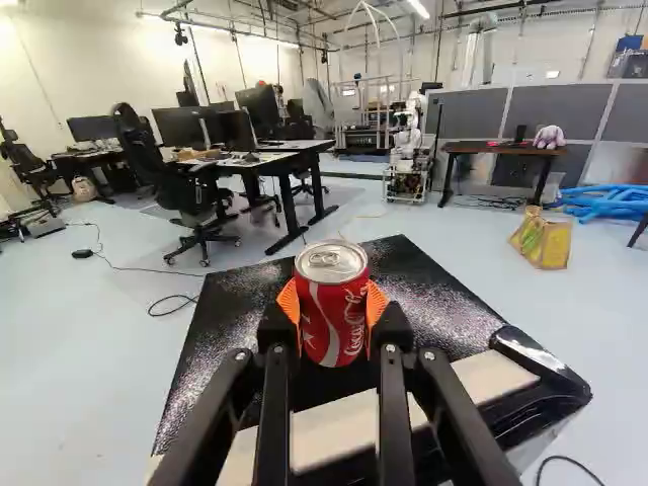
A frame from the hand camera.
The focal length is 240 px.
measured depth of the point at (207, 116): 2.39 metres
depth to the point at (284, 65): 6.44 metres
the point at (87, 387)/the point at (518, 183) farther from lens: The point at (518, 183)
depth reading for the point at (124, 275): 1.97 metres
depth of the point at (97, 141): 3.54 metres
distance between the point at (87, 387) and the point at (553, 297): 2.60 metres
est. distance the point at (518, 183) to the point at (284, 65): 6.60 metres
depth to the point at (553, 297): 1.48 metres
